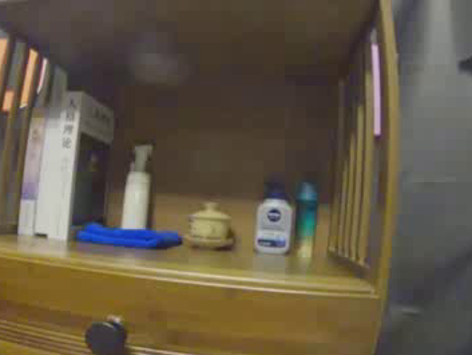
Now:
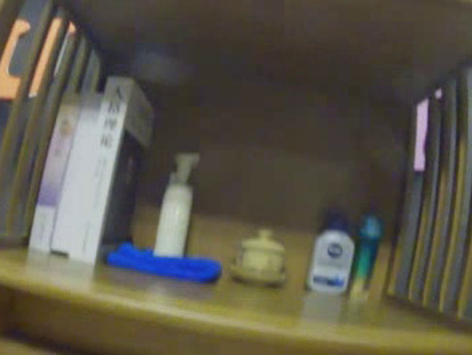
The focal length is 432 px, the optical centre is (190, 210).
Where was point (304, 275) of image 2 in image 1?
[251, 238]
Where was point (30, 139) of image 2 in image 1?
[15, 146]
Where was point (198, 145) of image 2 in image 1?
[152, 136]
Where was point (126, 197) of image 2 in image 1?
[93, 186]
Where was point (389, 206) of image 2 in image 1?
[325, 173]
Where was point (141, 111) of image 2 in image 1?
[97, 115]
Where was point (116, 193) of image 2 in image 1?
[81, 184]
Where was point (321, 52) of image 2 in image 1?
[236, 48]
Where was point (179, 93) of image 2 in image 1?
[134, 94]
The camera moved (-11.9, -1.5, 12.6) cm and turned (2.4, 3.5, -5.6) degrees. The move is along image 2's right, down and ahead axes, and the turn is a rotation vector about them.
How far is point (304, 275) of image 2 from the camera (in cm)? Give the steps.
Same point in image 1: (251, 238)
Lens distortion: too large to triangulate
Depth by eye ≈ 65.4 cm
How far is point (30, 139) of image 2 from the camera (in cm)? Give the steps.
Same point in image 1: (15, 146)
Lens distortion: too large to triangulate
Depth by eye ≈ 51.6 cm
